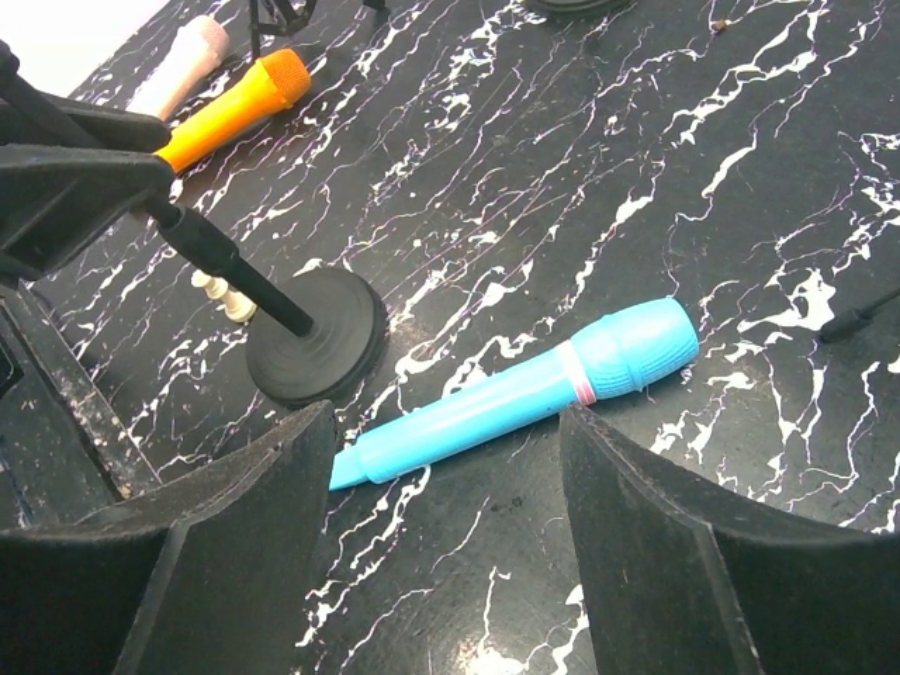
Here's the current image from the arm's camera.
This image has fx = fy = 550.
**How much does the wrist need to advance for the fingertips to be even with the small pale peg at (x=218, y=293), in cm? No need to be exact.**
22 centimeters.

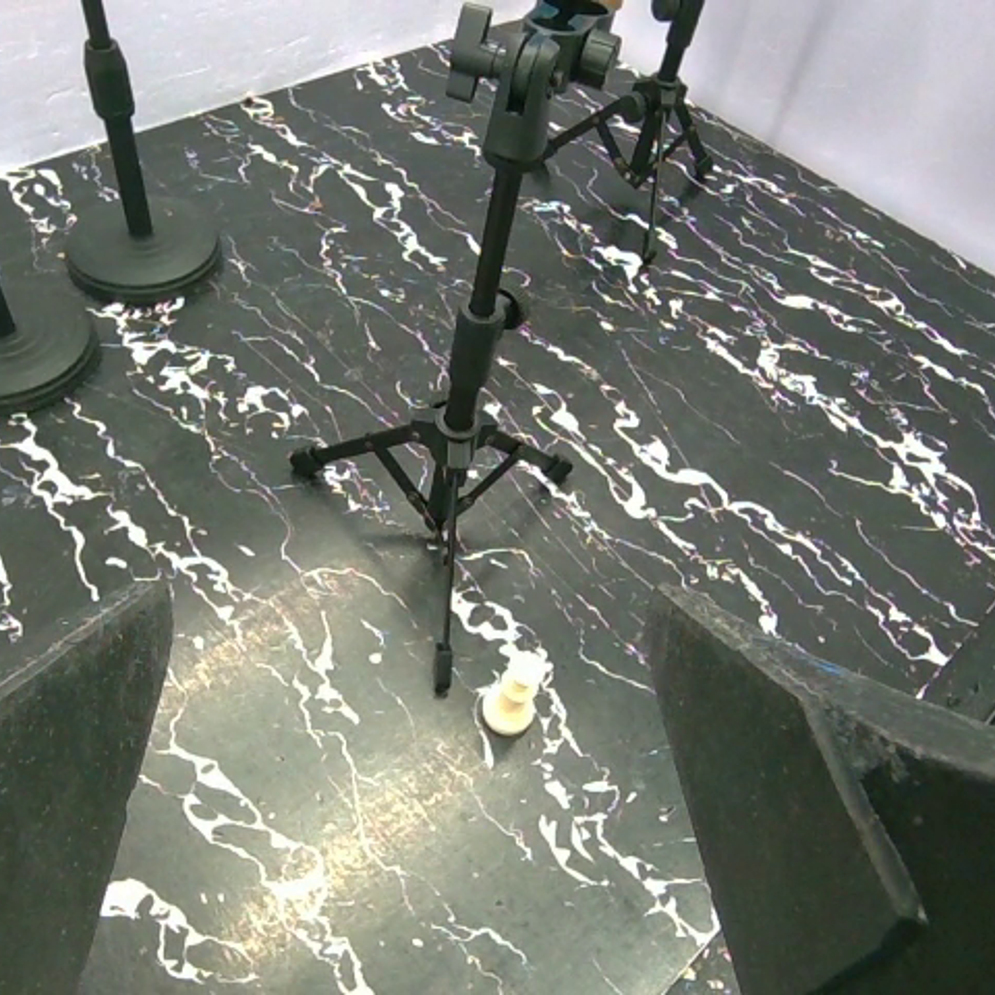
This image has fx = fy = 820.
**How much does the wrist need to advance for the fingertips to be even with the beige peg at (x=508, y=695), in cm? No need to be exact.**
9 centimeters.

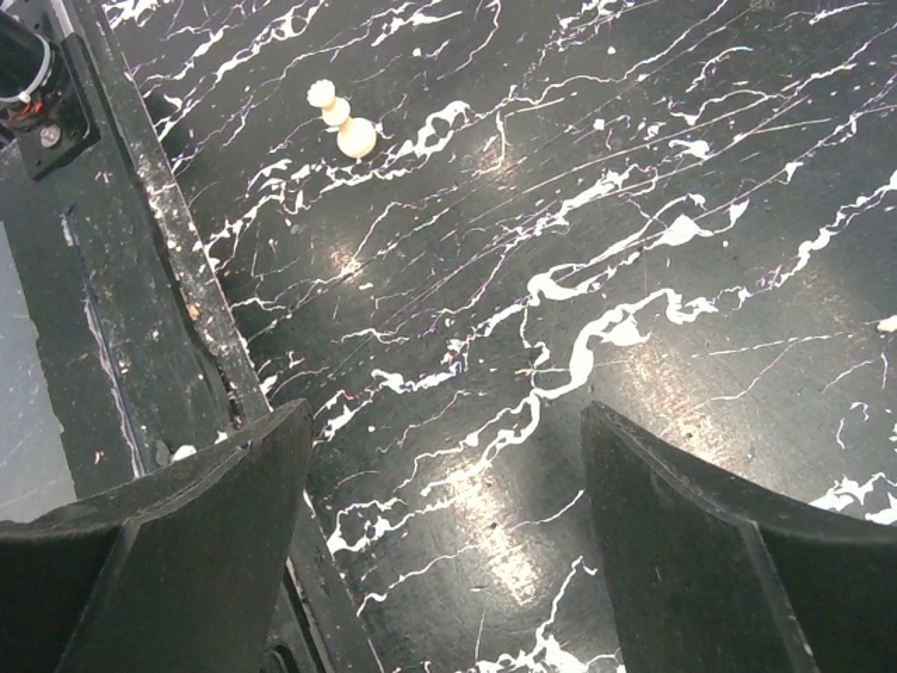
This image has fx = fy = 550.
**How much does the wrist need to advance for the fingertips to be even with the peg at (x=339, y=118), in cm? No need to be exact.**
23 centimeters.

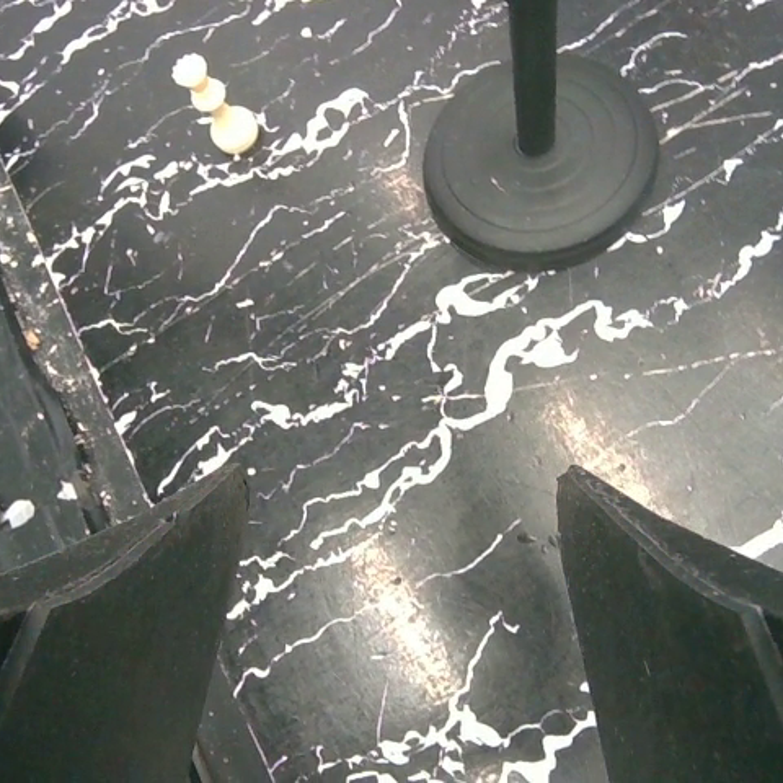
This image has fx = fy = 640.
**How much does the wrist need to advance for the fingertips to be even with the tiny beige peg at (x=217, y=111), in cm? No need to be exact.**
24 centimeters.

